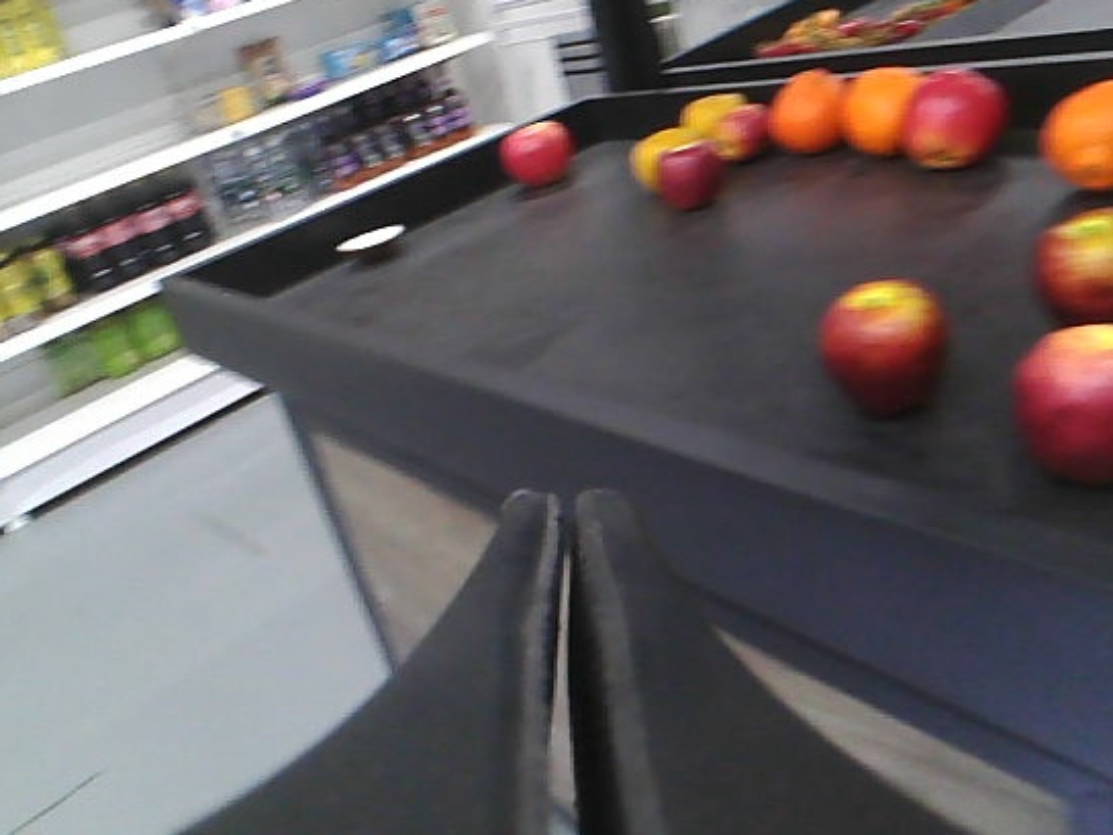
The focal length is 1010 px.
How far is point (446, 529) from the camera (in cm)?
104.9
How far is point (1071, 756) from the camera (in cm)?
41.6
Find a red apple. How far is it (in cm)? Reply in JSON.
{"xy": [1097, 386], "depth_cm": 49.6}
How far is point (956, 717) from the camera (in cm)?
54.6
